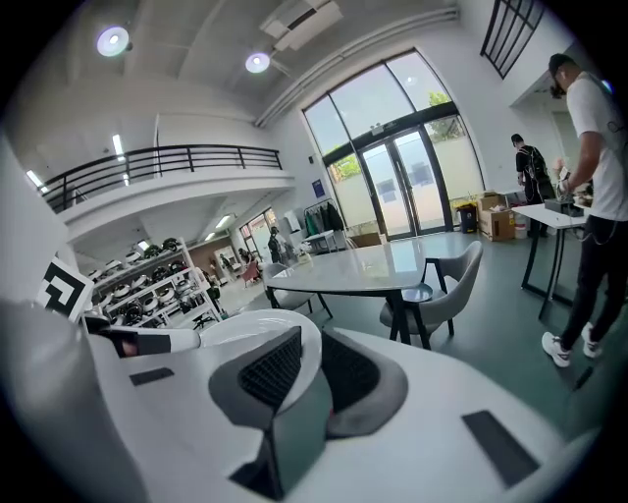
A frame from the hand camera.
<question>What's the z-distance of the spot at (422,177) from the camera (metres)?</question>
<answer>The distance from the camera to the spot at (422,177) is 2.622 metres.</answer>
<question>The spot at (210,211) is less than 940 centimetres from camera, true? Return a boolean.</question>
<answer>True</answer>
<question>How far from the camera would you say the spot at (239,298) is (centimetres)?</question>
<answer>From the lens, the spot at (239,298) is about 402.3 centimetres away.</answer>
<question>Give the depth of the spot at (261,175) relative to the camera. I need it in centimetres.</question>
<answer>The spot at (261,175) has a depth from the camera of 322.8 centimetres.</answer>
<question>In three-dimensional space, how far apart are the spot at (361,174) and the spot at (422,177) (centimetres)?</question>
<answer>A straight line from the spot at (361,174) to the spot at (422,177) would be 144.1 centimetres long.</answer>
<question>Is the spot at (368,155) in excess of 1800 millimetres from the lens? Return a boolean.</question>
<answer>True</answer>
